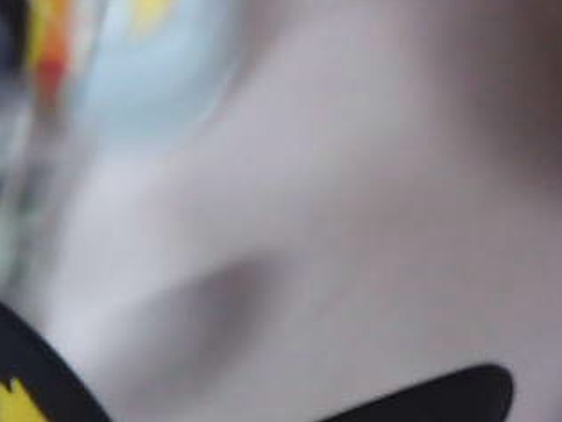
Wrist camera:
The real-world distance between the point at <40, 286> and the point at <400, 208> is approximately 7 cm.
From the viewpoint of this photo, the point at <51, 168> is 15 cm away.
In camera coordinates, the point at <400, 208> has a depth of 15 cm.
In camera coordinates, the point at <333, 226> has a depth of 15 cm.
